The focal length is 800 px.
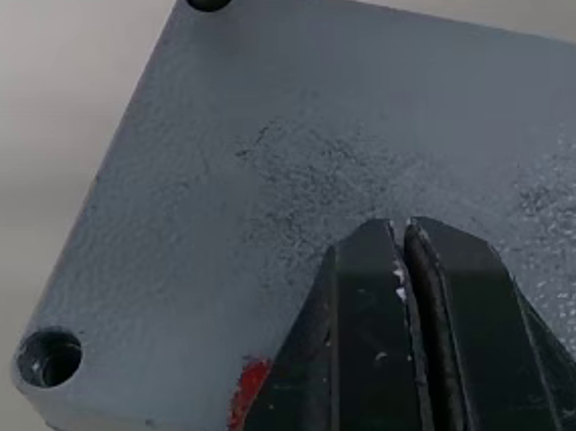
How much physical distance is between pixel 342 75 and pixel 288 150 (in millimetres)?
16

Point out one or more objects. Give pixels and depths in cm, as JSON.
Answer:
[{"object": "grey lid", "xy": [364, 132], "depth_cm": 11.2}]

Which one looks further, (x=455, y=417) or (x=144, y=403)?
(x=144, y=403)

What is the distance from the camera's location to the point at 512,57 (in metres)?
0.120

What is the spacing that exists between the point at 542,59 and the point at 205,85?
5.2 cm

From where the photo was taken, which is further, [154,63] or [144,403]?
[154,63]

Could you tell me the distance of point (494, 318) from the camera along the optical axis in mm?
73

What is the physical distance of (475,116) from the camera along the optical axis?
11.4 cm

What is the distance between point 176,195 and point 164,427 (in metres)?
0.030

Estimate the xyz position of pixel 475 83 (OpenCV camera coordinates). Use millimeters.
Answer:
(28, -20, 117)

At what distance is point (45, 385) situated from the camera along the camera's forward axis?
97 mm

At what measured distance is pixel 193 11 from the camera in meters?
0.121

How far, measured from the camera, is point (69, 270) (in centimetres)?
10.1

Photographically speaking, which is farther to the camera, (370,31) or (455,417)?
(370,31)

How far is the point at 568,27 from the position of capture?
0.188m

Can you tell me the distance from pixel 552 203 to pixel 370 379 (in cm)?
5.2

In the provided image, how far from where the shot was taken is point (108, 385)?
0.312 ft

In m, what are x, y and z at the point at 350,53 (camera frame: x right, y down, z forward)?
(0.009, -0.025, 0.119)
